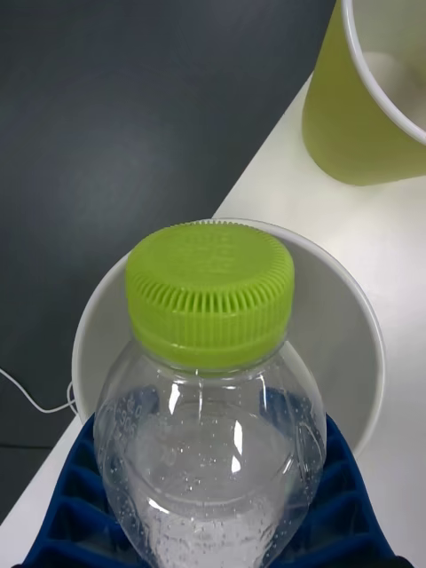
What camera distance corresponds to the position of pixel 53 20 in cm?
112.8

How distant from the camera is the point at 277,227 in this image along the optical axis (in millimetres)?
219

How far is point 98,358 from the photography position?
0.837ft

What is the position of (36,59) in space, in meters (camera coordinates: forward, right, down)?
(1.148, -0.581, -0.752)

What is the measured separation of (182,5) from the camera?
1.09 m

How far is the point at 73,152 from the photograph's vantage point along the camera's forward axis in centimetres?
116.9

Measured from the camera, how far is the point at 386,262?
0.45 meters

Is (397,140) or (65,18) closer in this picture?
(397,140)

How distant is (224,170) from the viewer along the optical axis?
112.3 centimetres

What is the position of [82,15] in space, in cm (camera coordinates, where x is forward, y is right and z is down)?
(111.8, -41.6, -87.6)

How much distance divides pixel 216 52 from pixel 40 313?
3.453 ft

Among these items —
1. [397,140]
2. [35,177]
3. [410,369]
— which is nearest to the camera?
[397,140]

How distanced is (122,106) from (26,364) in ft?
3.15

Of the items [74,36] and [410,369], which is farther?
[74,36]

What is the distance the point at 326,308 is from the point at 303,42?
3.592 feet

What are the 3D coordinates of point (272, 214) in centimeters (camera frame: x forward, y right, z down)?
(44.4, 7.8, -9.1)

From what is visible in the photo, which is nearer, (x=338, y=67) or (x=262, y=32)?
(x=338, y=67)

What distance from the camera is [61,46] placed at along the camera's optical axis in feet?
3.73

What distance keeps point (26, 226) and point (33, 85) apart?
1.544ft

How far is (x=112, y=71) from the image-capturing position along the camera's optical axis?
3.705 ft

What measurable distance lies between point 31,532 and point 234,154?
3.429 ft

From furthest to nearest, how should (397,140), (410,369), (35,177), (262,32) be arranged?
(35,177) → (262,32) → (410,369) → (397,140)

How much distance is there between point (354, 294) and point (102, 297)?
164mm
